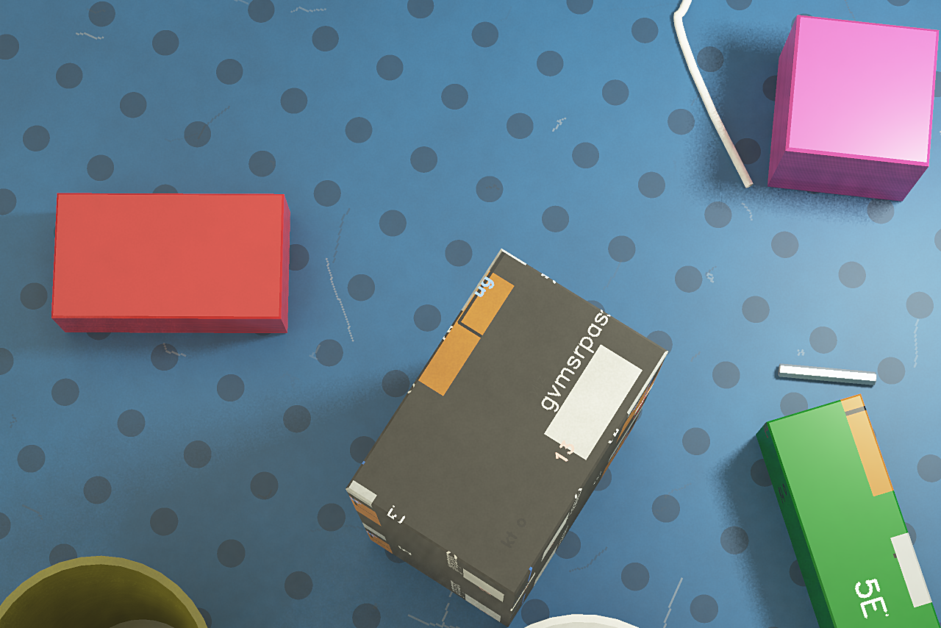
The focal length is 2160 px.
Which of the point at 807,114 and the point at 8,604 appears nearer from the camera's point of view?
the point at 8,604

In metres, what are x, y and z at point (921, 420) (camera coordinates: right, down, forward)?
(0.185, 0.044, 0.885)

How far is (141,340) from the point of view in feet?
2.931

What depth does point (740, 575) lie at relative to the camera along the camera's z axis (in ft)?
2.863

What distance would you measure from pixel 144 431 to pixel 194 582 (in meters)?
0.065

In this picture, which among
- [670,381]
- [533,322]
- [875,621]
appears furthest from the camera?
[670,381]

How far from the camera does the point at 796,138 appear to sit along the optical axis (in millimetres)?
851

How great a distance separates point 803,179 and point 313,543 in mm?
250

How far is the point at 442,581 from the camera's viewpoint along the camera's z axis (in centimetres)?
84.8

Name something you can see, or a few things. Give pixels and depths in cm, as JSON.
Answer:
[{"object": "block", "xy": [853, 108], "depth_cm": 85.3}, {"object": "box", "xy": [171, 262], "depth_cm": 86.8}]

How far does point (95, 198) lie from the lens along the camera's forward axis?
87.3 cm

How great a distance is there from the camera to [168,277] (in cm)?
86.7

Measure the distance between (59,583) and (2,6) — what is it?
27.4 centimetres

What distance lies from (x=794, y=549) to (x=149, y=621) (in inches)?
10.27

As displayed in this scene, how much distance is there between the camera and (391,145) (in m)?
0.910

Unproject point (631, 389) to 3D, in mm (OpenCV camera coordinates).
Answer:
(53, 25, 716)

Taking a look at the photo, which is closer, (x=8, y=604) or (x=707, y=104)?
(x=8, y=604)

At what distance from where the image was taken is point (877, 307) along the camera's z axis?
89.5 centimetres
